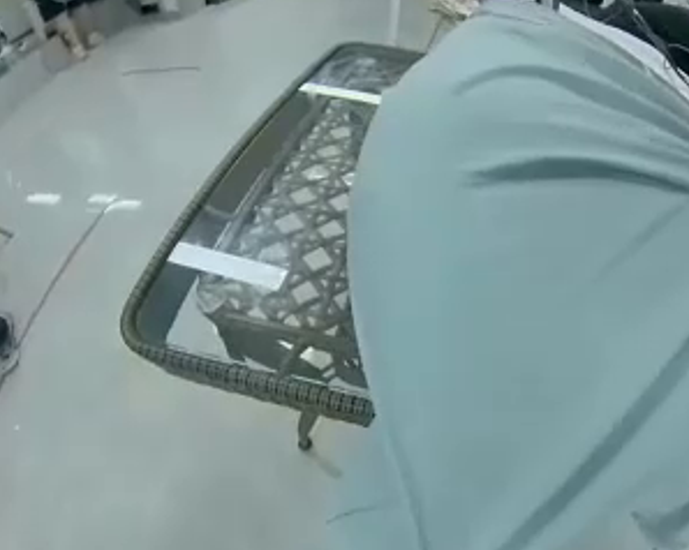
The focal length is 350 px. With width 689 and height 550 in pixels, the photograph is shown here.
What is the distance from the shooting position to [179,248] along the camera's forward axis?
0.367 meters

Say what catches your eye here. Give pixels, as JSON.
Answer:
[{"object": "pillowcase", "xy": [565, 301]}]

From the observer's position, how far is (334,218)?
386 millimetres

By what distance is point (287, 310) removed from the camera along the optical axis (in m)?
0.321

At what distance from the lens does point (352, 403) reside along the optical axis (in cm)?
26.5

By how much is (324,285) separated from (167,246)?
0.552ft

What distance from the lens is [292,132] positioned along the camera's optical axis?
47.7 cm

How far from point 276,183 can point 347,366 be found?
0.238m

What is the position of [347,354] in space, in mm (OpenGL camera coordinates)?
(2, -66, -293)

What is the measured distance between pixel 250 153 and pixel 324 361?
0.291 meters

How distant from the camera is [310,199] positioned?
0.403m

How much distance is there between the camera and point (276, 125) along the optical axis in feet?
1.590

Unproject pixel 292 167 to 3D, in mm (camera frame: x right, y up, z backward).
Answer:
(-62, 127, -437)

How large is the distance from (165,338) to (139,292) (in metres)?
0.059

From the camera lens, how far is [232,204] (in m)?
0.404
